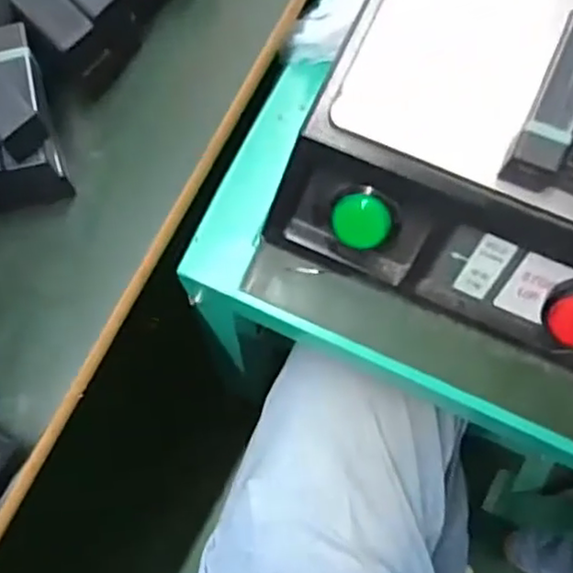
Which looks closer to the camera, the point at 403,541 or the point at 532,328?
the point at 532,328

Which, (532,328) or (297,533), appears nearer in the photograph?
(532,328)

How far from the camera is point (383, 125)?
1.528 feet

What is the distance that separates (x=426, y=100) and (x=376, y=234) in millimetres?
112

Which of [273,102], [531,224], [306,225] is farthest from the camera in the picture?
[273,102]

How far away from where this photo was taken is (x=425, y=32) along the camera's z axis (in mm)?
460

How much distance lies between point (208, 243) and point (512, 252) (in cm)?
19.6

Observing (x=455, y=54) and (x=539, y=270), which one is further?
(x=455, y=54)

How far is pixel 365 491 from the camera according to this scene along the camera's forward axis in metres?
0.489

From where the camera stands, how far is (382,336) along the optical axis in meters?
0.447

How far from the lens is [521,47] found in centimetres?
44.2

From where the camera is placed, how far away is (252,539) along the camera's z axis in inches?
18.62

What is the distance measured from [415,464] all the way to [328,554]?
0.103 m

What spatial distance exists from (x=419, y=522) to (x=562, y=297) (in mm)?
227

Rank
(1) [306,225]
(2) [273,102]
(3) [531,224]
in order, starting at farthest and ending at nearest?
(2) [273,102]
(1) [306,225]
(3) [531,224]

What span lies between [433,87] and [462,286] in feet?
0.451

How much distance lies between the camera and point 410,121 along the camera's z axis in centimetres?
46.4

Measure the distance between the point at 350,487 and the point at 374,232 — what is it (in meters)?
0.202

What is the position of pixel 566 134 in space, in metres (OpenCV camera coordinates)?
(0.139, -0.074, 0.353)

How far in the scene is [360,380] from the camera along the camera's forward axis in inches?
19.32

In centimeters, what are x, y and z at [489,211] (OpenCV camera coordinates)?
(11.3, -3.9, 38.4)

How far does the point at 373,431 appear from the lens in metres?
0.494

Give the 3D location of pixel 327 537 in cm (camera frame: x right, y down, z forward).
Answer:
(3.2, 19.3, 47.0)
